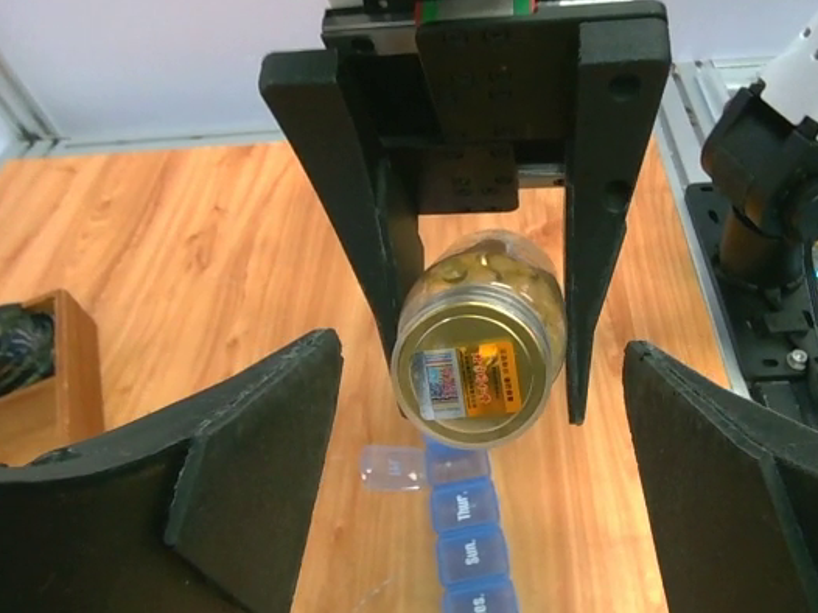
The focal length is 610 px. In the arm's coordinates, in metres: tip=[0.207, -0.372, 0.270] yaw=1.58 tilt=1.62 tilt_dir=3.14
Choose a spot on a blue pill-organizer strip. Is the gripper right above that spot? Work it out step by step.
Blue pill-organizer strip: pixel (471, 551)
Where the gripper would land: (470, 345)
Offset right in the picture ≈ -0.029 m
Offset up in the picture ≈ 0.026 m, ignoring height (the point only appears below the landing spot because of the viewpoint)
Picture right, in the arm's axes = (cos(yaw), sin(yaw)) = (cos(1.58), sin(1.58)) = (-0.009, 1.000)
Picture up, in the arm's axes = (-sin(yaw), cos(yaw)) = (-1.000, -0.009)
Move = offset right · picture right + offset up · picture up = -0.029 · (-0.009, 1.000) + 0.026 · (-1.000, -0.009) = (-0.026, -0.029) m
Target = tip + move = (0.207, -0.372) + (-0.026, -0.029) = (0.181, -0.401) m
Distance to move = √((-0.026)² + (-0.029)²) = 0.039 m
Lined up (within 0.02 m)? 0.039 ≥ 0.02, so no
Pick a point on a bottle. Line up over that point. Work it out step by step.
Bottle: pixel (482, 325)
Where the gripper would land: (470, 345)
Offset right in the picture ≈ 0.004 m
Offset up in the picture ≈ 0.000 m
Picture right, in the arm's axes = (cos(yaw), sin(yaw)) = (cos(1.58), sin(1.58)) = (-0.009, 1.000)
Picture up, in the arm's axes = (-sin(yaw), cos(yaw)) = (-1.000, -0.009)
Move = offset right · picture right + offset up · picture up = 0.004 · (-0.009, 1.000) + 0.000 · (-1.000, -0.009) = (0.000, 0.004) m
Target = tip + move = (0.207, -0.372) + (0.000, 0.004) = (0.207, -0.368) m
Distance to move = √(0.000² + 0.004²) = 0.004 m
Lined up already (within 0.02 m)? 0.004 < 0.02, so yes
